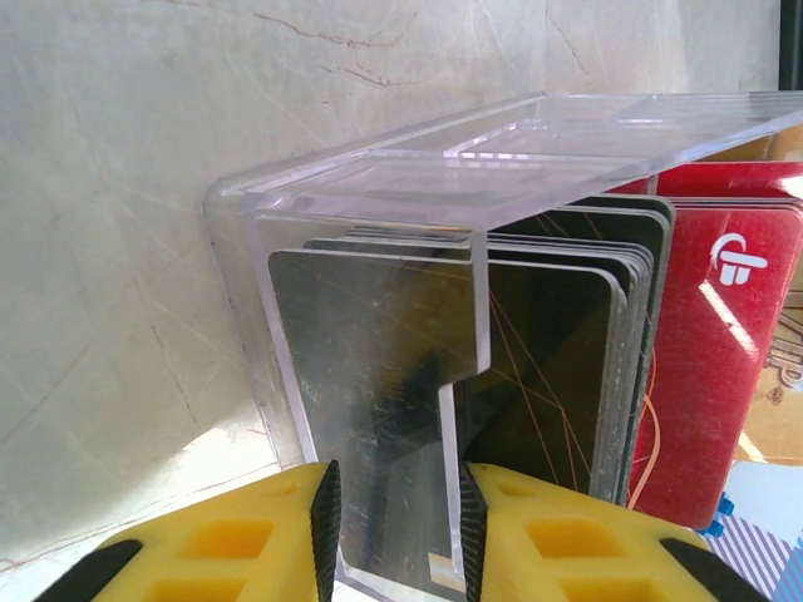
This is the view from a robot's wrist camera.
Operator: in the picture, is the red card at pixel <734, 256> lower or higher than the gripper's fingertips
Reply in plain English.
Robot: In the picture, the red card at pixel <734, 256> appears higher than the gripper's fingertips.
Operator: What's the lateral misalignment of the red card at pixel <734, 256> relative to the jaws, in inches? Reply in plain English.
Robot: To be in line with the red card at pixel <734, 256>, the fingertips should slide 2.5 inches right.
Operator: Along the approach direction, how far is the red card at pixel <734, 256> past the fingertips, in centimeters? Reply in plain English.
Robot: Moving straight along its axis, the tool tip reaches the level of the red card at pixel <734, 256> after 1.7 centimeters.
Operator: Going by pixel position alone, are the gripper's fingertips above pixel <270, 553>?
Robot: Yes.
